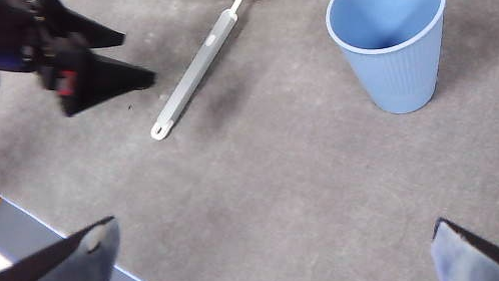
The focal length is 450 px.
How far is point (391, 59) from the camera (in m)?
0.30
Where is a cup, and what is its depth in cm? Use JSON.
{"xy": [385, 12], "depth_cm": 36.5}
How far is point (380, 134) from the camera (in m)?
0.39
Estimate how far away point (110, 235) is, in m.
0.12
